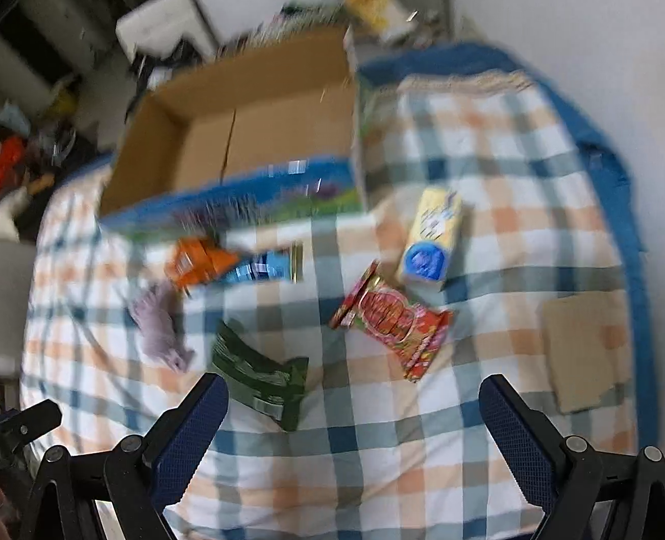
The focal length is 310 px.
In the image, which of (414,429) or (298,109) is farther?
(298,109)

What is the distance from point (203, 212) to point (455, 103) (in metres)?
0.393

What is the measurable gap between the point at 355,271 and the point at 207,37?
129.2 cm

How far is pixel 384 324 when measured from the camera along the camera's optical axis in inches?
13.49

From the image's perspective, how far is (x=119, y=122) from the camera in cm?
192.5

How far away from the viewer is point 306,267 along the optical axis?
1.274 ft

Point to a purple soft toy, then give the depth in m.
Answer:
[157, 328], 0.365 m

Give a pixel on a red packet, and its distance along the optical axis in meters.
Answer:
(396,324), 0.339 meters

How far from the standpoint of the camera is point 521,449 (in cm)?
7.3

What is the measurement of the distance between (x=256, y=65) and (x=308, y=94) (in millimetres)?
101

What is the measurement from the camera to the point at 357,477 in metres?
0.306

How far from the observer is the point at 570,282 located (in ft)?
1.035

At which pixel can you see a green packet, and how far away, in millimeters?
(260, 381), 340 millimeters

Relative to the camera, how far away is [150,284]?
1.396 feet

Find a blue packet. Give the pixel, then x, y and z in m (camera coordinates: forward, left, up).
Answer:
[268,265], at (0.388, 0.080, 0.005)

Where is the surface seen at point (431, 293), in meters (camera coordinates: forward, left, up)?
(0.355, -0.115, -0.027)

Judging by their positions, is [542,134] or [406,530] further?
[542,134]

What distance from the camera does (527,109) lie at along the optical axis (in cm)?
37.7

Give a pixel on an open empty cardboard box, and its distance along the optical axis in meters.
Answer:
[252, 120], 0.485 meters

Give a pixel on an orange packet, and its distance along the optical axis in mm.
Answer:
(196,259), 381 mm

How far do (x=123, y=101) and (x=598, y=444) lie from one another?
3.358 meters

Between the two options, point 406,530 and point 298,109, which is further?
point 298,109

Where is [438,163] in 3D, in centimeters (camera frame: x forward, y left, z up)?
(38.3, -13.7, 14.2)
